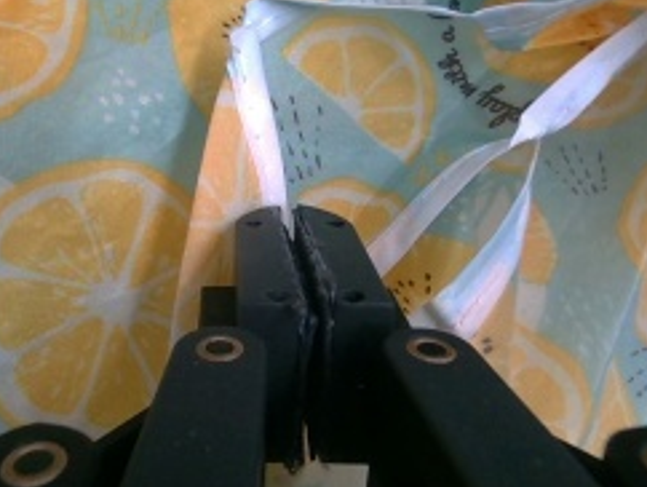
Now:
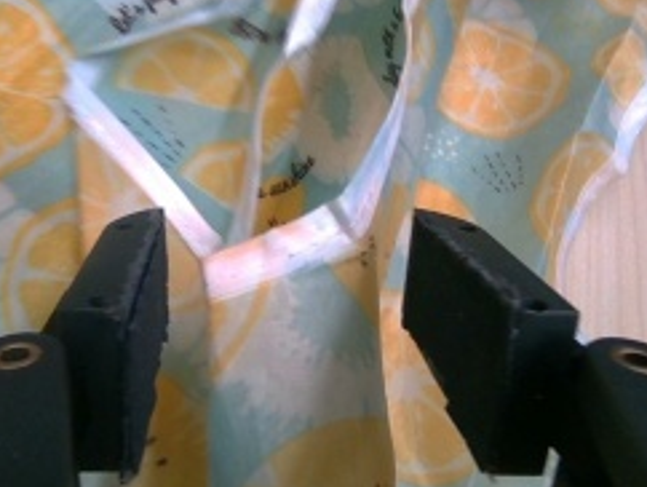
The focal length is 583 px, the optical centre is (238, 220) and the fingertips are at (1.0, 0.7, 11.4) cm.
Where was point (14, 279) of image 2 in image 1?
out of view
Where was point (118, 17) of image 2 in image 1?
out of view
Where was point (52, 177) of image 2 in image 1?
[41, 137]
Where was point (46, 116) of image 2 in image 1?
[39, 58]
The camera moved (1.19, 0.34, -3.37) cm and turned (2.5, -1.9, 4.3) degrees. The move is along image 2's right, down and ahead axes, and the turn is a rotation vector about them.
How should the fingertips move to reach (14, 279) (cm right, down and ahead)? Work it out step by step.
In image 1: out of view, so can't triangulate
Depth ≈ 12.9 cm
Right of the camera = (x − centre x) × depth / focal length = (14 − 238) × 12.9 / 583 = -5.0 cm
Down from the camera = (y − centre y) × depth / focal length = (279 − 220) × 12.9 / 583 = 1.3 cm
Offset = (right, down, depth) − fingertips = (-5.0, 1.3, 12.9) − (1.0, 0.7, 11.4) = (-6.0, 0.6, 1.5) cm
Would the fingertips close on that exact spot? no
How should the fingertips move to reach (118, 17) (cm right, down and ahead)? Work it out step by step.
In image 1: out of view, so can't triangulate
Depth ≈ 15.5 cm
Right of the camera = (x − centre x) × depth / focal length = (118 − 238) × 15.5 / 583 = -3.2 cm
Down from the camera = (y − centre y) × depth / focal length = (17 − 220) × 15.5 / 583 = -5.4 cm
Offset = (right, down, depth) − fingertips = (-3.2, -5.4, 15.5) − (1.0, 0.7, 11.4) = (-4.2, -6.1, 4.1) cm
Would the fingertips close on that exact spot? no
